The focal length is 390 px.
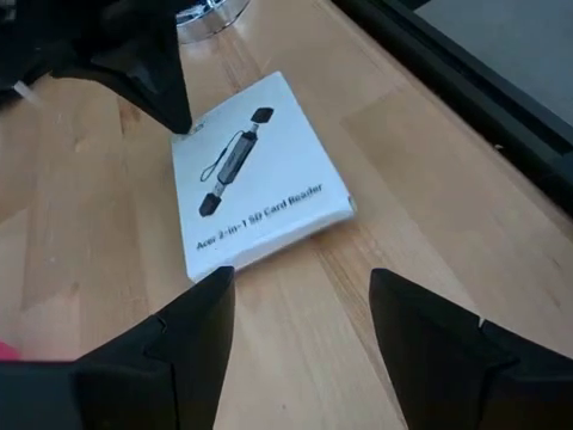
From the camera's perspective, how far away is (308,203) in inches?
7.33

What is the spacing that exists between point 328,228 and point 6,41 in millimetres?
156

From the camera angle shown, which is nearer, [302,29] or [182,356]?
[182,356]

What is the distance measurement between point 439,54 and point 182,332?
0.22 m

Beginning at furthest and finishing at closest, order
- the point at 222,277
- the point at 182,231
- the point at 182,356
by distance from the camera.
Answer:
1. the point at 182,231
2. the point at 222,277
3. the point at 182,356

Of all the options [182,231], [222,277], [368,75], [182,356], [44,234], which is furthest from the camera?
[44,234]

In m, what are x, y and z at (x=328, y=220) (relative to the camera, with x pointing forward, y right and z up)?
(0.182, 0.019, -0.003)

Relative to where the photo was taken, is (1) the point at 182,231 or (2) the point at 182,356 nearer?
(2) the point at 182,356

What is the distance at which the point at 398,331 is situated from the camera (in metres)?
0.09

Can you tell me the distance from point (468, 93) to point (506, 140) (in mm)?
32

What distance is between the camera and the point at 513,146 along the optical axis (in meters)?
0.18

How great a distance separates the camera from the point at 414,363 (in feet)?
0.27

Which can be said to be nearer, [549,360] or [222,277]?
[549,360]

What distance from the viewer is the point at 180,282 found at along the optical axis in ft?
0.68

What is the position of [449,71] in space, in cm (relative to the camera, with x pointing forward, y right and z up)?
(21.1, 8.6, 7.6)

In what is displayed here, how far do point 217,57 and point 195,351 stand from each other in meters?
0.28

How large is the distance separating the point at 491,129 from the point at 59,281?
0.26 metres

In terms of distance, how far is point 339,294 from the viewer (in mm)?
175

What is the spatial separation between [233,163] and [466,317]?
0.16 meters

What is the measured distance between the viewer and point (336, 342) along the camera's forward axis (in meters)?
0.16

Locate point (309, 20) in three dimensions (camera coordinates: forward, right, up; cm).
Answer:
(28.9, 1.7, 14.4)

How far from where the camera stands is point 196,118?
0.904 feet

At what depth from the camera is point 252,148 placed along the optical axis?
21.6cm
